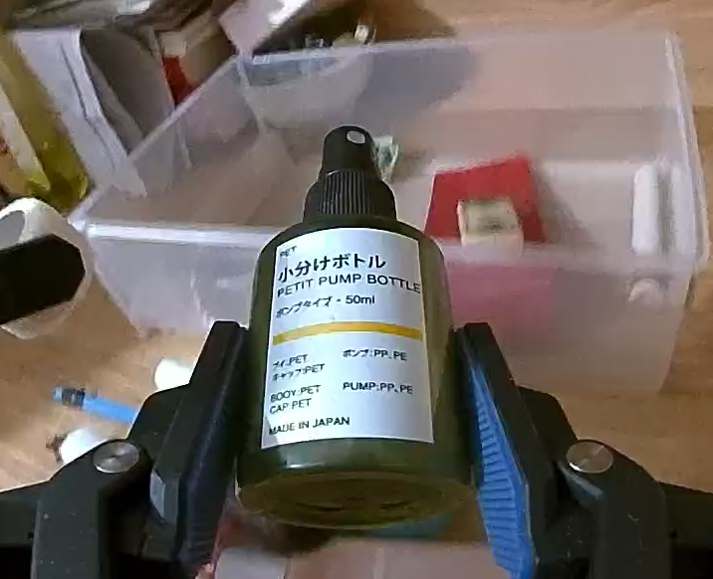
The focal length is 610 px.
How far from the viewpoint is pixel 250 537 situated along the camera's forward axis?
192 mm

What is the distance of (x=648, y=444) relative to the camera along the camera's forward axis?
0.651 feet

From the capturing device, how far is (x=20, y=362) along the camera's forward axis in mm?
321

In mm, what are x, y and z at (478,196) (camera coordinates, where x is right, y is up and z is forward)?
(62, 46, 307)

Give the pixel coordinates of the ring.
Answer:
(24, 226)

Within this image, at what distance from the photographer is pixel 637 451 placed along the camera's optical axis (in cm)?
19.8

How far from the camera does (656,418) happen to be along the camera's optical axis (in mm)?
204

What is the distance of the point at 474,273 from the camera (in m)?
0.190

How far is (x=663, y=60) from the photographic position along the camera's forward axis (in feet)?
0.852

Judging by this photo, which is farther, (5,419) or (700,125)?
(700,125)

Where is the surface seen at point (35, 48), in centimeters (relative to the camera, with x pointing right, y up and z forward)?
(-22.2, 15.8, 35.8)

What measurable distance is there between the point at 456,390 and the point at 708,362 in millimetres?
159

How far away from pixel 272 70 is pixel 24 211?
0.722 ft

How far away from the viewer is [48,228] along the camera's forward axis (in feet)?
0.547

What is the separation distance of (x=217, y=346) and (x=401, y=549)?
0.112m

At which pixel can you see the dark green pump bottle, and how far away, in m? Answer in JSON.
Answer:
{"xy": [353, 336], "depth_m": 0.102}

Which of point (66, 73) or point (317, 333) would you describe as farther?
point (66, 73)

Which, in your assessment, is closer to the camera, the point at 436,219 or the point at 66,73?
the point at 436,219
